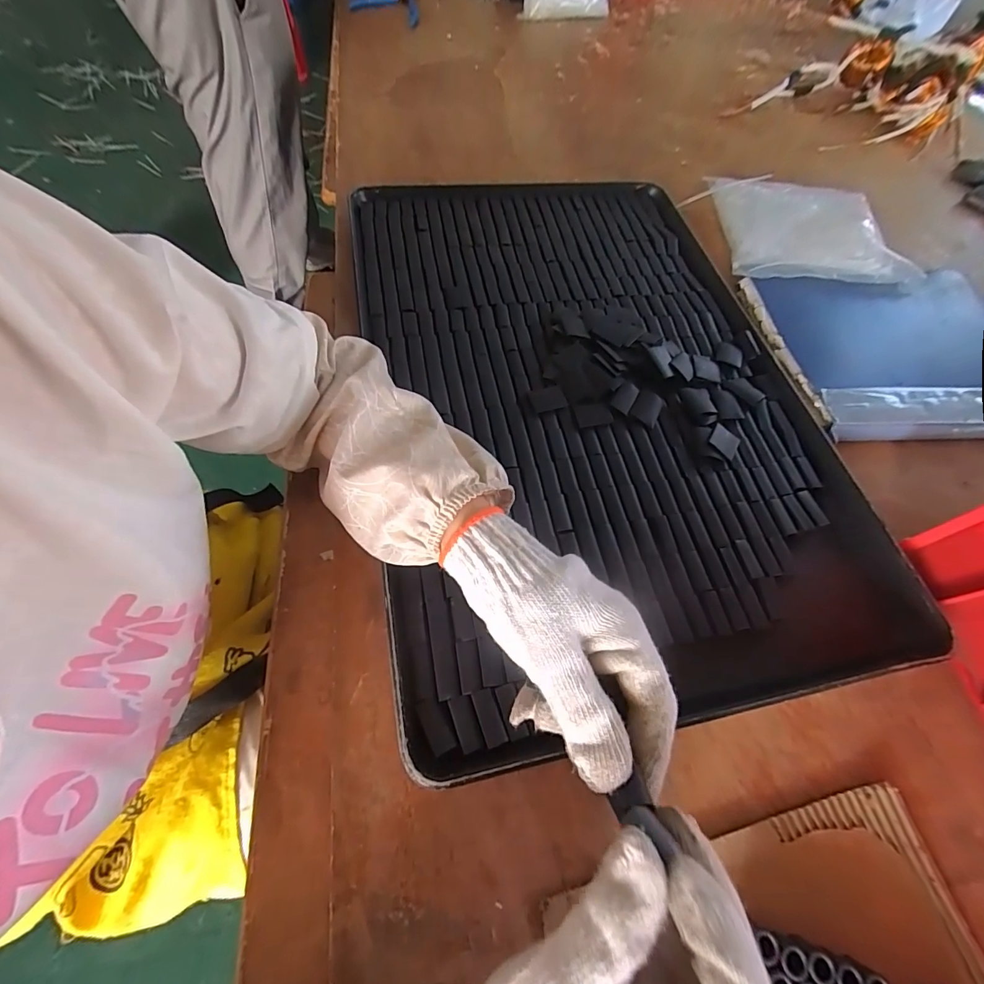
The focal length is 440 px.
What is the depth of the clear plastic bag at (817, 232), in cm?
54.9
